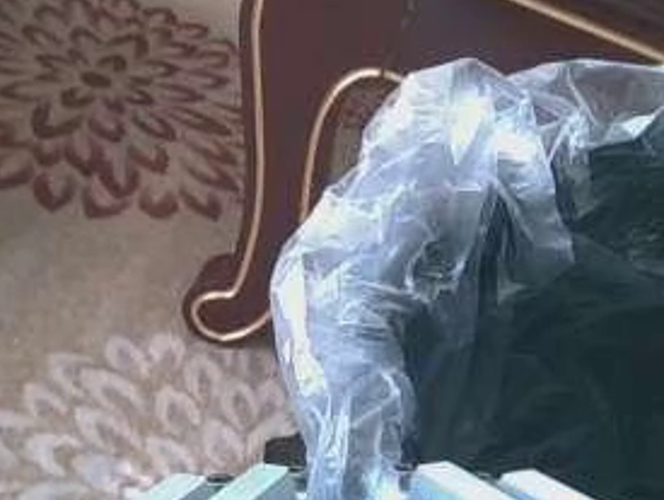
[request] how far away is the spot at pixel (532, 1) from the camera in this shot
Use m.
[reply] 0.675 m from the camera.
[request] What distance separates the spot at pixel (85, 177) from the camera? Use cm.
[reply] That's 103.0 cm.
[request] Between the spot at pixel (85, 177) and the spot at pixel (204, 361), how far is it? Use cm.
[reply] Just about 28.6 cm.
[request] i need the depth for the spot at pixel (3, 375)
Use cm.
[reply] The spot at pixel (3, 375) sits about 77.4 cm away.
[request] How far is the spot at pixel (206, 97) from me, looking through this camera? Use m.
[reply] 1.262 m.
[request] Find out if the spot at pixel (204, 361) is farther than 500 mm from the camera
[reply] yep
